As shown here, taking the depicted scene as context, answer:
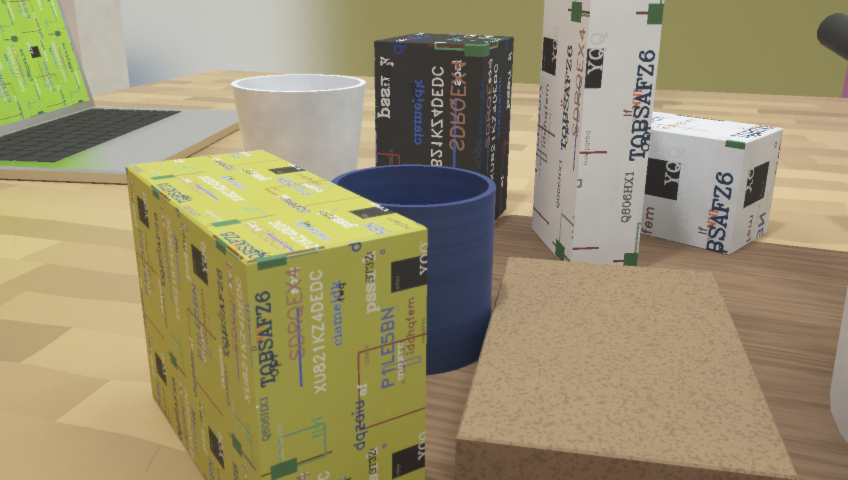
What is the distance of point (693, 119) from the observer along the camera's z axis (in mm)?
538

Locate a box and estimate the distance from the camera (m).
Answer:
(709, 181), 0.486 m

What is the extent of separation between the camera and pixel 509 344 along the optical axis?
31.8 centimetres

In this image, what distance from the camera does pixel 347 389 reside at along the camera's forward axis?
22.1 centimetres

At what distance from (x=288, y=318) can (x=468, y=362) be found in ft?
0.519

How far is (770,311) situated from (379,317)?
27.1 cm

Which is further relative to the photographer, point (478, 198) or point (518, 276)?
point (518, 276)

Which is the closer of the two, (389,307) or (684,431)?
(389,307)

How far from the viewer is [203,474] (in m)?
0.268

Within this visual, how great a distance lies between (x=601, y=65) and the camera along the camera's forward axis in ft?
1.369

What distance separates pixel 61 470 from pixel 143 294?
6.9 cm

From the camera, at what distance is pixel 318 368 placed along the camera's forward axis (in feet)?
0.700

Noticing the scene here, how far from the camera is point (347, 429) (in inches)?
8.86

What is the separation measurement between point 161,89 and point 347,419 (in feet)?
3.449

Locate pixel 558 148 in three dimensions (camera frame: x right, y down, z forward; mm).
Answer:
(82, -55, 470)

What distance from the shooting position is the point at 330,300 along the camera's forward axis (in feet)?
0.687

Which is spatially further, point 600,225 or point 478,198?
point 600,225

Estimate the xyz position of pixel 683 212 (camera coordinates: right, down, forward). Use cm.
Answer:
(16.8, -1.8, 50.3)
